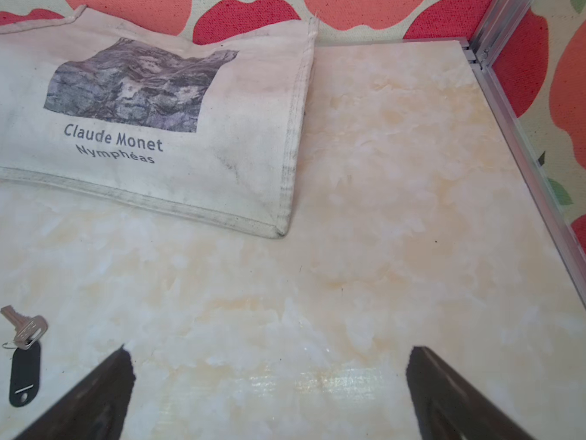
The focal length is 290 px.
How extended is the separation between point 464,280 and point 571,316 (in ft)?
0.286

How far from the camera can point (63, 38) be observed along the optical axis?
310 mm

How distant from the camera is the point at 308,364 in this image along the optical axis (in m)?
0.255

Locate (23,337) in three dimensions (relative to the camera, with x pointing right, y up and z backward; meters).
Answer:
(-0.245, -0.100, -0.251)

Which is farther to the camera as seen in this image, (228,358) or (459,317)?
(459,317)

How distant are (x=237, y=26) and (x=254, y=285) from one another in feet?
1.217

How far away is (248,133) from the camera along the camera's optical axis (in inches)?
10.11

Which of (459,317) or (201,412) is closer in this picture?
(201,412)

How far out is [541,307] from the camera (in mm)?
281

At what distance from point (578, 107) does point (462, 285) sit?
0.252 metres

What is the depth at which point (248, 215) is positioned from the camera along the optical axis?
30.0cm

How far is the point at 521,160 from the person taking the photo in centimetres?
36.1

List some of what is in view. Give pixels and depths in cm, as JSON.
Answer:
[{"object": "canvas bag", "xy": [143, 131], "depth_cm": 25.5}]

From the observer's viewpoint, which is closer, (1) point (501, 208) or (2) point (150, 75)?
(2) point (150, 75)

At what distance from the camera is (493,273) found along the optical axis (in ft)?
0.957

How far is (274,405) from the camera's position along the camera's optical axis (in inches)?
9.55

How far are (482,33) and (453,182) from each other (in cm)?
28.1

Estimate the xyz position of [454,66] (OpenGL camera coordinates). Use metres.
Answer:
(0.221, 0.200, -0.406)
